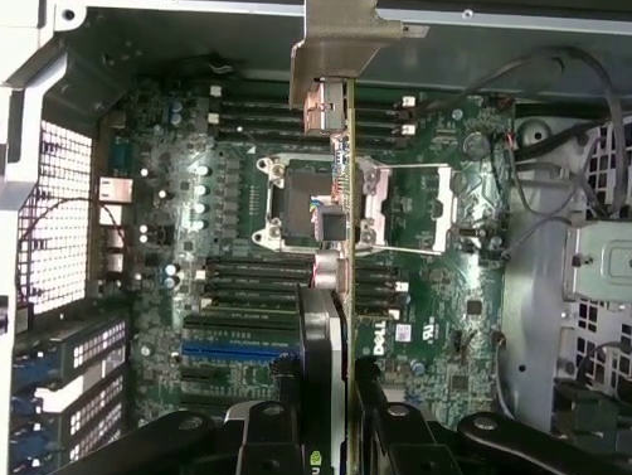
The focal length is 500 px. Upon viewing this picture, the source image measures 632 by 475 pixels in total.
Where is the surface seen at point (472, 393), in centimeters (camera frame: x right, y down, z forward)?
(12.0, 12.0, 38.6)

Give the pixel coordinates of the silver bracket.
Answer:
(341, 37)

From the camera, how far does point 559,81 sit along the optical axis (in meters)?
0.329

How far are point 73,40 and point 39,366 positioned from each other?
174 millimetres

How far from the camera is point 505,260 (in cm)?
36.8

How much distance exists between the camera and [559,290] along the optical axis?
1.309ft

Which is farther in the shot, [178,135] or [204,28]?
[178,135]

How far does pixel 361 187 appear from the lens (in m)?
0.378

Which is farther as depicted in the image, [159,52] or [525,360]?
[525,360]

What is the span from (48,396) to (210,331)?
128mm

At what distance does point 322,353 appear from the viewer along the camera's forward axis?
14.1 centimetres

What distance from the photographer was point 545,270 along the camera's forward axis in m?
0.398

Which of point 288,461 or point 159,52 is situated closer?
point 288,461

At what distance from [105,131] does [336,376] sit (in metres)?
0.293

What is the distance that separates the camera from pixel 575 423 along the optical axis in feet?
1.039

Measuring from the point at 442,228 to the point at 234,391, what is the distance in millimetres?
200

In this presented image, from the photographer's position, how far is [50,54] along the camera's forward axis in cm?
23.7

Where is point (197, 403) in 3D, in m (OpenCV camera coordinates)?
(-0.092, 0.129, 0.383)
